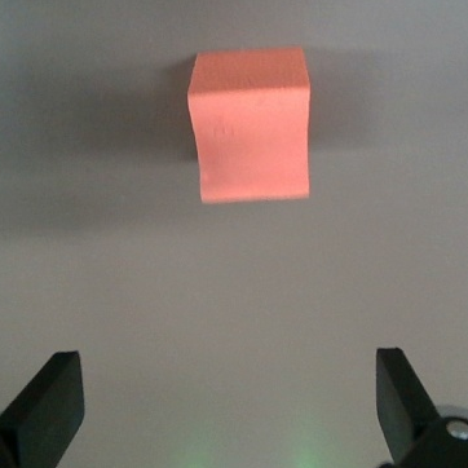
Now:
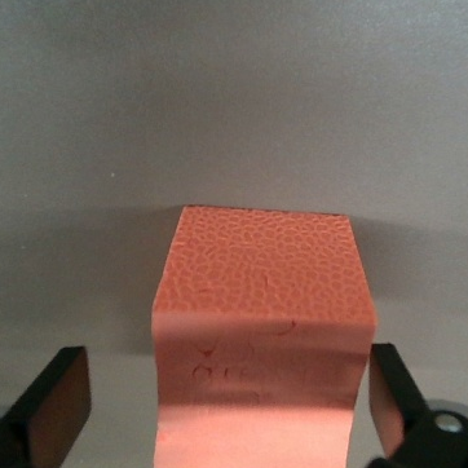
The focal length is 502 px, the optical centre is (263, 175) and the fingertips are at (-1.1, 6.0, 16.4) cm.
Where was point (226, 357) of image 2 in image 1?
[230, 120]
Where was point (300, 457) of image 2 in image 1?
[281, 179]
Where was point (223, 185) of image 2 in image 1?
[220, 36]
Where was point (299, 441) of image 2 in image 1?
[279, 169]
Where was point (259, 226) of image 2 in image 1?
[245, 57]
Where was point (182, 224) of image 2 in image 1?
[198, 61]
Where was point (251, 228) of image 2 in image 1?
[240, 58]
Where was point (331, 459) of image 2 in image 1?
[299, 178]
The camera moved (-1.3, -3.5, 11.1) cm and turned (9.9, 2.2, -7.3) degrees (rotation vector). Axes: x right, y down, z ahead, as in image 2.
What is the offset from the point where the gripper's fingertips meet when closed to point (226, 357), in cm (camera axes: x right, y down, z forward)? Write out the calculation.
In image 1: (230, 120)
Lens distortion: small
Without the rotation = (230, 120) rotated by (-9.9, -2.2, 7.3) degrees = (213, 202)
Shift in y = 202 - 357 = -155 px
Pixels from centre = 202 - 175 = 27 px
Depth = (focal length · move down - pixels from centre · move ahead) / shift = (502 · (-3.5) - 27 · 11.1) / (-155) = (-1757 - 299.7) / (-155) = -2056.7 / (-155) = 13.3 cm
Right of the camera = (x - centre x) · depth / focal length = (226 - 263) · 13.3 / 502 = -1.0 cm
Down from the camera = (y - centre y) · depth / focal length = (357 - 175) · 13.3 / 502 = 4.8 cm
Offset = (right, down, depth) - fingertips = (-1.0, 4.8, 13.3) - (-1.1, 6.0, 16.4) = (0.1, -1.2, -3.1) cm
Between the fingers? maybe
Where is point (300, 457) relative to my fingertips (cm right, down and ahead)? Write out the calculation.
In image 1: (281, 179)
Lens distortion: small
Without the rotation = (281, 179) rotated by (-9.9, -2.2, 7.3) degrees = (256, 268)
Shift in y = 268 - 457 = -189 px
Pixels from centre = 268 - 175 = 93 px
Depth = (focal length · move down - pixels from centre · move ahead) / shift = (502 · (-3.5) - 93 · 11.1) / (-189) = (-1757 - 1032.3) / (-189) = -2789.3 / (-189) = 14.8 cm
Right of the camera = (x - centre x) · depth / focal length = (300 - 263) · 14.8 / 502 = 1.1 cm
Down from the camera = (y - centre y) · depth / focal length = (457 - 175) · 14.8 / 502 = 8.3 cm
Offset = (right, down, depth) - fingertips = (1.1, 8.3, 14.8) - (-1.1, 6.0, 16.4) = (2.2, 2.3, -1.6) cm
Between the fingers? no
